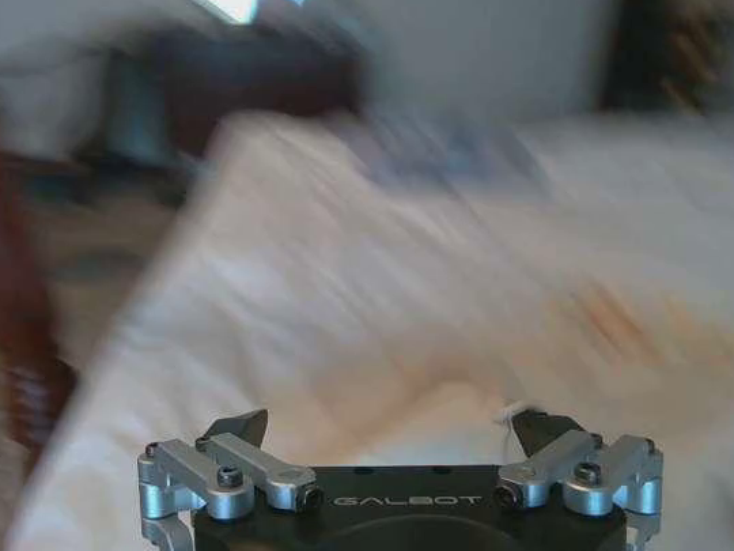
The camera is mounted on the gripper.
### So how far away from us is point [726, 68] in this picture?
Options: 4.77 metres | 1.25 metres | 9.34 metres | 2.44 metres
2.44 metres

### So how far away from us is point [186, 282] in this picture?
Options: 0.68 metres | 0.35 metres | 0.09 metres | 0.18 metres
0.68 metres

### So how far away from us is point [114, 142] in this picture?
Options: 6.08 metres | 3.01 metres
3.01 metres

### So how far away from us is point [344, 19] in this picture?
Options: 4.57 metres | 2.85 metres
2.85 metres

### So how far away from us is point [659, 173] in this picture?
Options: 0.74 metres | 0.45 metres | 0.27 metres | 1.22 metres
1.22 metres

